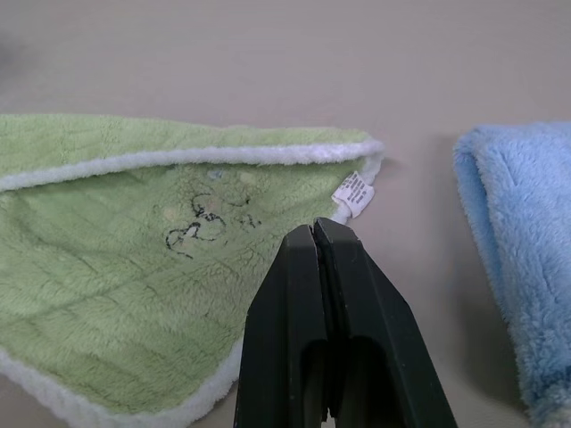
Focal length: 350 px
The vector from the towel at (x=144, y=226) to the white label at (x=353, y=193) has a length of 11 centimeters.
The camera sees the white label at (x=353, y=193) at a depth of 18 centimeters.
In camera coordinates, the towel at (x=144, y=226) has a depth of 18 centimeters.
